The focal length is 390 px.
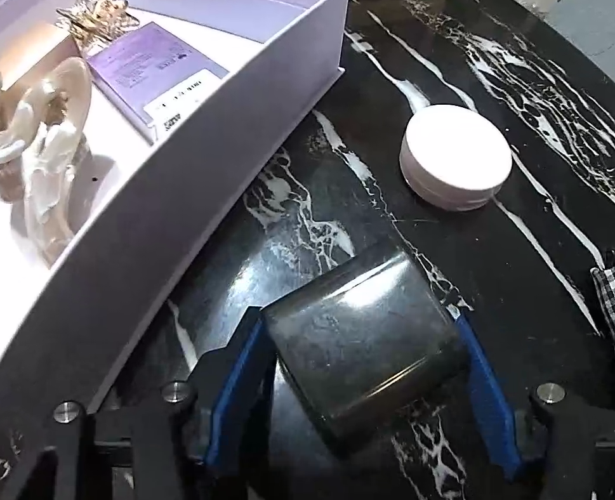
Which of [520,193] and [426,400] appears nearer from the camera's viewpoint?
[426,400]

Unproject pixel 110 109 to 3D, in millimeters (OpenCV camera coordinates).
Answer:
(-109, -72, 182)

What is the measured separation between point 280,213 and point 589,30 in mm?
773

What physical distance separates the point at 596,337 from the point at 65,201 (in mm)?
226

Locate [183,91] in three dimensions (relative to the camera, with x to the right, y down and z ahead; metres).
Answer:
(-0.060, -0.072, 0.166)

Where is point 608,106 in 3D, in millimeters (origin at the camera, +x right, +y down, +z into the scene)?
(221, -104, 210)

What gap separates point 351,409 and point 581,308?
0.122 metres

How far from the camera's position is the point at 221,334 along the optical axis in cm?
13.8

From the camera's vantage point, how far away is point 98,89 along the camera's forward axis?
7.43 inches

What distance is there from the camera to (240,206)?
0.530 feet

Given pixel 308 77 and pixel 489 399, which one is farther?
pixel 308 77

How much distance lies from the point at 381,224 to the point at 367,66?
0.107 m

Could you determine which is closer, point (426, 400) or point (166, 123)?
point (426, 400)

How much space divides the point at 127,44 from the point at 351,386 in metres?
0.211

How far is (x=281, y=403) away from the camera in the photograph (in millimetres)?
127

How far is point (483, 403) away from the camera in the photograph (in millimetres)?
85

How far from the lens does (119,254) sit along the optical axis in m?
0.106

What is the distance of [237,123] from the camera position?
13.3 centimetres

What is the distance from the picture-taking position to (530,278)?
0.488ft

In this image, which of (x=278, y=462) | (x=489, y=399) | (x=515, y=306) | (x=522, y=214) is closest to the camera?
(x=489, y=399)

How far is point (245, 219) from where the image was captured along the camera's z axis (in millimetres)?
159

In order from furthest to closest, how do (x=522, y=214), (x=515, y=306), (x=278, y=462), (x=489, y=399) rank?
(x=522, y=214), (x=515, y=306), (x=278, y=462), (x=489, y=399)

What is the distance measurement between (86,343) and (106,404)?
0.034 m
